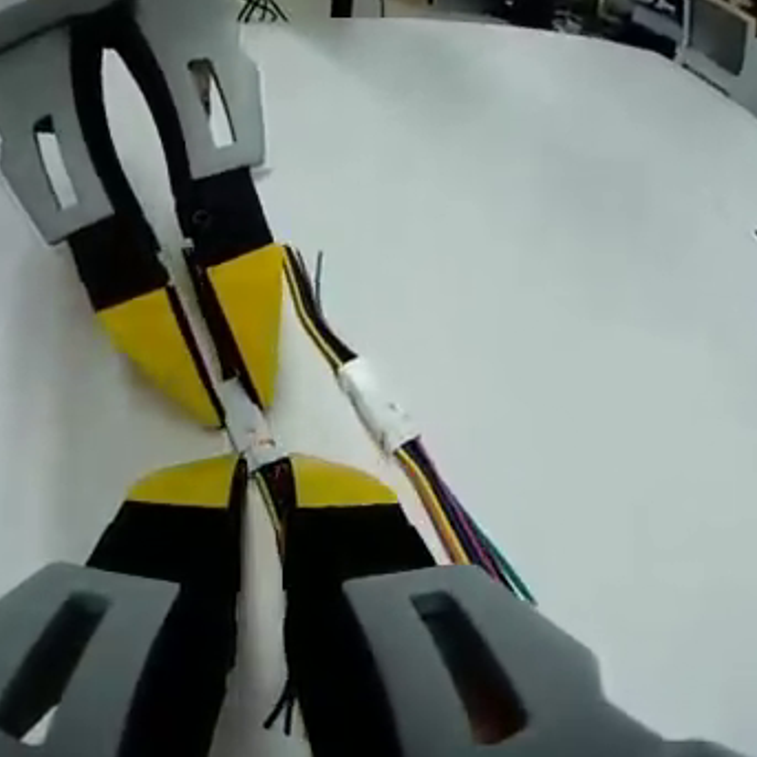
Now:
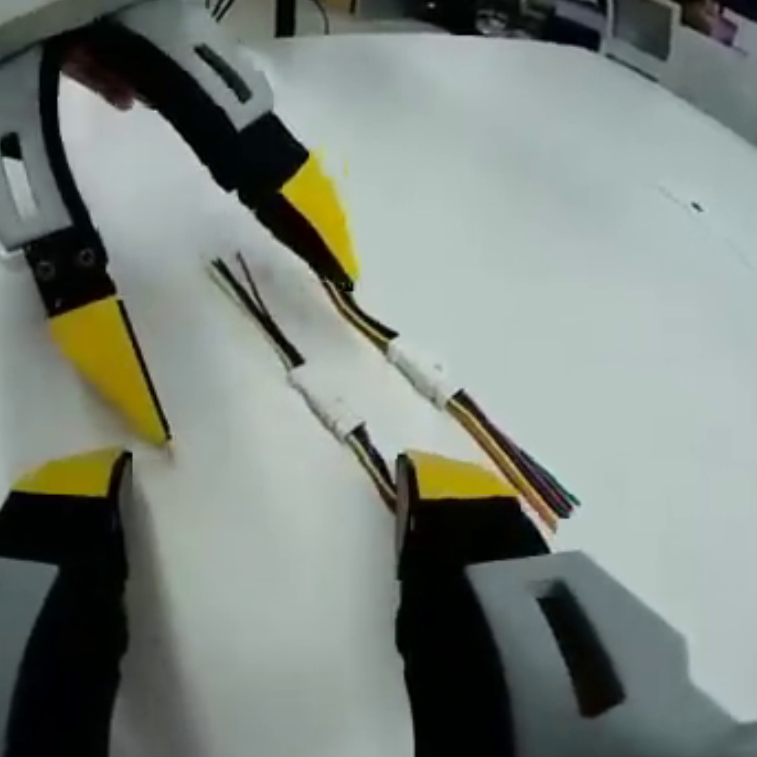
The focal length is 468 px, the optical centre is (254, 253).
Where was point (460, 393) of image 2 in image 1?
[412, 442]
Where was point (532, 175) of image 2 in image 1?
[575, 181]
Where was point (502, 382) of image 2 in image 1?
[477, 432]
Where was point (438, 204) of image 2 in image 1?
[454, 205]
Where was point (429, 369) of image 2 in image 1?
[381, 407]
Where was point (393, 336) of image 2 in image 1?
[350, 359]
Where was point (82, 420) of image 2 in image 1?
[5, 401]
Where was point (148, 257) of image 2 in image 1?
hidden
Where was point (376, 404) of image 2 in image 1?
[310, 437]
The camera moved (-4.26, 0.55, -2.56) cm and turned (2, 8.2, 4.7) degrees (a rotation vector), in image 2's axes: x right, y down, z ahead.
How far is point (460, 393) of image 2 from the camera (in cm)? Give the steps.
In image 1: (412, 442)
Lens distortion: too large to triangulate
Depth ≈ 15.6 cm
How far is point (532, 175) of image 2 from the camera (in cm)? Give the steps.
In image 1: (575, 181)
Lens distortion: too large to triangulate
Depth ≈ 30.4 cm
